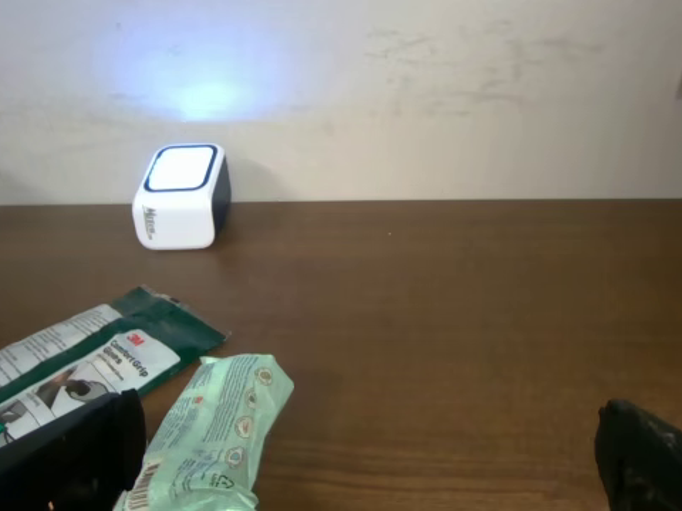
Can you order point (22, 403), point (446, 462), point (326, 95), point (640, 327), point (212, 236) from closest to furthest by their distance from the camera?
point (446, 462) < point (22, 403) < point (640, 327) < point (212, 236) < point (326, 95)

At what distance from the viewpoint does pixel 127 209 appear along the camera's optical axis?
65.4 cm

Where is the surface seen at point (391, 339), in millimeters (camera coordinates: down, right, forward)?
(69, 41, 374)

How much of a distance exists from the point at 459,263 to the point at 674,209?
315 mm

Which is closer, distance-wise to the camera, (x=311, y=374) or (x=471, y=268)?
(x=311, y=374)

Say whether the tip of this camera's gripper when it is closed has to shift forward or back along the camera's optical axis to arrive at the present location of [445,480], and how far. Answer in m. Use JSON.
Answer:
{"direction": "forward", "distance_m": 0.169}

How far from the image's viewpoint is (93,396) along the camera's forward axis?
32.0cm

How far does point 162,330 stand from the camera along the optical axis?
38.6 centimetres

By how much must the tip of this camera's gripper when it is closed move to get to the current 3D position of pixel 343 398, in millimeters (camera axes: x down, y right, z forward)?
(66, -2, 230)

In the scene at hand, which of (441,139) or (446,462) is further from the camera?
(441,139)

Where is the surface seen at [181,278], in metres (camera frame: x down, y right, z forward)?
(0.024, -0.163, 0.479)

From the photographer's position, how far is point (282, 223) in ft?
1.912

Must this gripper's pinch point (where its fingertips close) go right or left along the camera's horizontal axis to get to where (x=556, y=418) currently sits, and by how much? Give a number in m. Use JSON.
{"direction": "right", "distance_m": 0.138}

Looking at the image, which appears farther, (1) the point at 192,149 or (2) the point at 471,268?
(1) the point at 192,149

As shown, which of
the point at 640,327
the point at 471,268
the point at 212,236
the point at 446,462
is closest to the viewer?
the point at 446,462

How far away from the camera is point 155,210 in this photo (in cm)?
51.0

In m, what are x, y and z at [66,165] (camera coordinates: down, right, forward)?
(-0.125, -0.382, 0.651)

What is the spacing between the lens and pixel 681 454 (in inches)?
2.71

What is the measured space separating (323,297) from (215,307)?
10.0cm

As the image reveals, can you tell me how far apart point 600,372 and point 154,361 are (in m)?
0.331

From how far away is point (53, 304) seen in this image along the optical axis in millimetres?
454

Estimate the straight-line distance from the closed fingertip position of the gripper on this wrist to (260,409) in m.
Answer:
0.194

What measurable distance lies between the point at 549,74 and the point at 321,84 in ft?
0.887

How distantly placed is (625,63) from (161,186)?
0.553m

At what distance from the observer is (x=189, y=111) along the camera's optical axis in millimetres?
596

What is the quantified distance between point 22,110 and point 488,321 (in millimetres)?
640

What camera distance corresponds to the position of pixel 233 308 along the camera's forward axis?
427 millimetres
